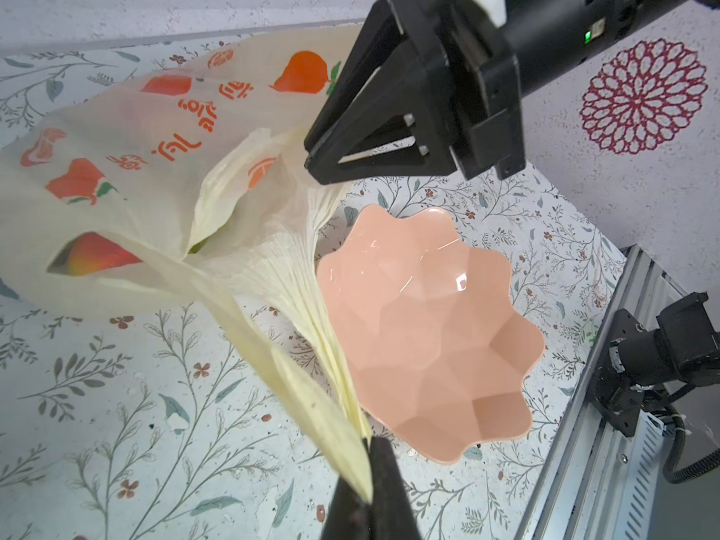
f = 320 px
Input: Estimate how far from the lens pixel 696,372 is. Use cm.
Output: 35.4 cm
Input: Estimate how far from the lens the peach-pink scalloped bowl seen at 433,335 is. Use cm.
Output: 36.7 cm
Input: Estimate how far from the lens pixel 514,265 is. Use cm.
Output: 48.0 cm
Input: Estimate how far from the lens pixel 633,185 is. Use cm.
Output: 59.3 cm
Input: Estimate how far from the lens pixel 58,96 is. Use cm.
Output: 35.9 cm
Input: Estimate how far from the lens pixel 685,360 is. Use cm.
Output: 35.7 cm
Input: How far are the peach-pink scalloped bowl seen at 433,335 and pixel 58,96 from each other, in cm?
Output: 47.7 cm
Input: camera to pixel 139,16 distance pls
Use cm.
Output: 45.1 cm
